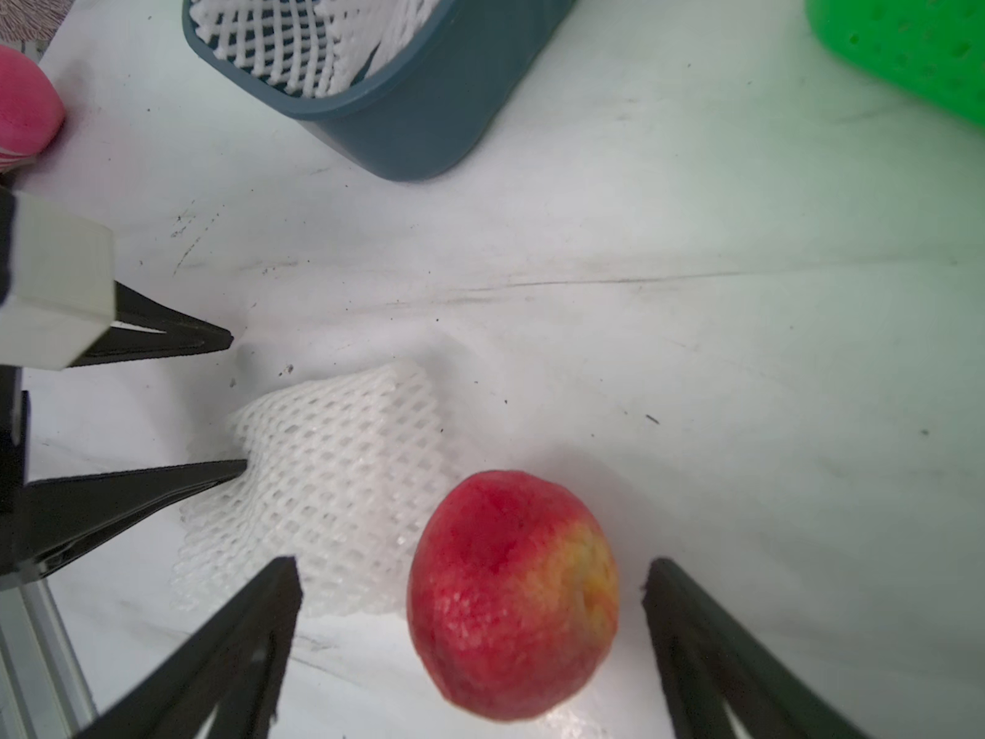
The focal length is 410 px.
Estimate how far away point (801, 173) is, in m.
0.14
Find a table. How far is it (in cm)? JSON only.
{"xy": [725, 320], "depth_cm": 14.2}
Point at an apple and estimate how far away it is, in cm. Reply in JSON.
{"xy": [510, 595], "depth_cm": 9.6}
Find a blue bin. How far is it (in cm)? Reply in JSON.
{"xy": [418, 121], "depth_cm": 16.1}
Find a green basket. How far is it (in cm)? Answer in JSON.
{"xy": [949, 71], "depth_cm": 11.7}
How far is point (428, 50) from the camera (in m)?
0.14
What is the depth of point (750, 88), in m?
0.15
